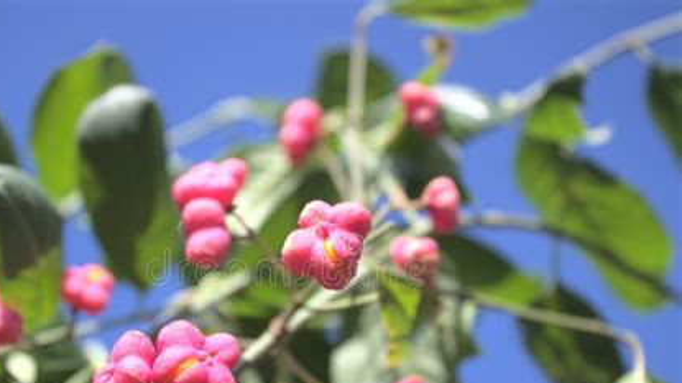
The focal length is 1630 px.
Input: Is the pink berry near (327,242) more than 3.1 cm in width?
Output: No.
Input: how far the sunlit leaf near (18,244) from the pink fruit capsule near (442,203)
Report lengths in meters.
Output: 0.079 m.
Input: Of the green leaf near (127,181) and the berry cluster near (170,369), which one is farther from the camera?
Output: The green leaf.
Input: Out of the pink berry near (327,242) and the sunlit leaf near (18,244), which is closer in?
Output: The pink berry.
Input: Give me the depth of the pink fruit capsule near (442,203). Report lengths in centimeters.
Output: 30.4 cm.
